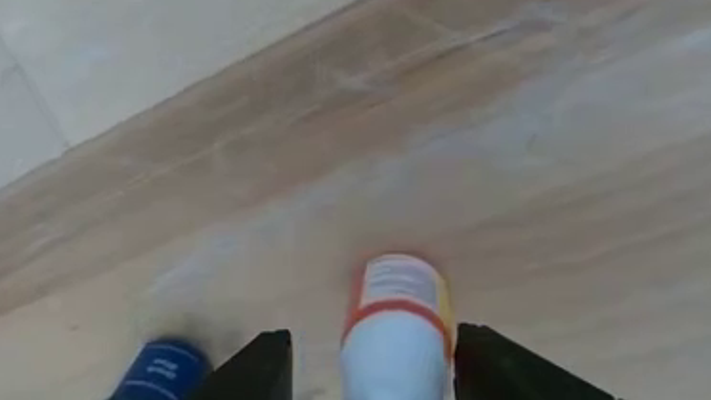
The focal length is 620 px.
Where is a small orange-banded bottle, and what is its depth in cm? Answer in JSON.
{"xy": [402, 322], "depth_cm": 10.2}
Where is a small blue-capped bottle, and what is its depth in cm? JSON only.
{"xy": [172, 368], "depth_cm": 13.0}
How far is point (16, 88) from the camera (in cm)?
12.2
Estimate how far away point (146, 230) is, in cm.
13.0
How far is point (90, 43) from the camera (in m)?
0.117
